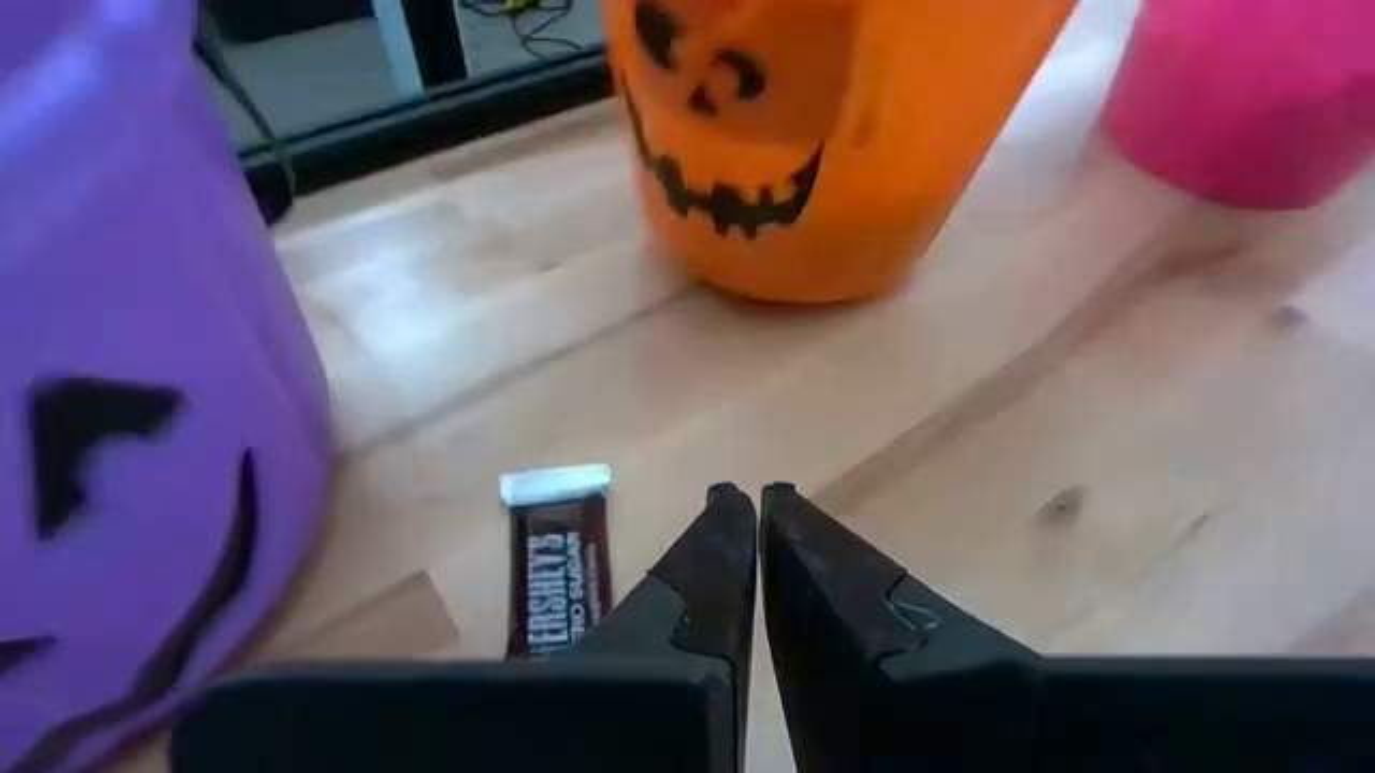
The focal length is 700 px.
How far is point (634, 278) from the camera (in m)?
0.266
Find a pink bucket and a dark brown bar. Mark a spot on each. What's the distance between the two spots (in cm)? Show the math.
Pink bucket: at (1260, 91), depth ≈ 27.5 cm
Dark brown bar: at (557, 585), depth ≈ 18.8 cm
Difference across the image ≈ 31.5 cm
Depth difference = 27.5 − 18.8 = 8.7 cm
Distance = √(difference across the image² + depth difference²) = √(31.5² + 8.7²) = 32.7 cm
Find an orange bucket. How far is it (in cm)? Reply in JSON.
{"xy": [828, 129], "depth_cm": 17.7}
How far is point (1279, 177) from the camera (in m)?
0.298
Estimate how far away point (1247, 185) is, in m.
0.304
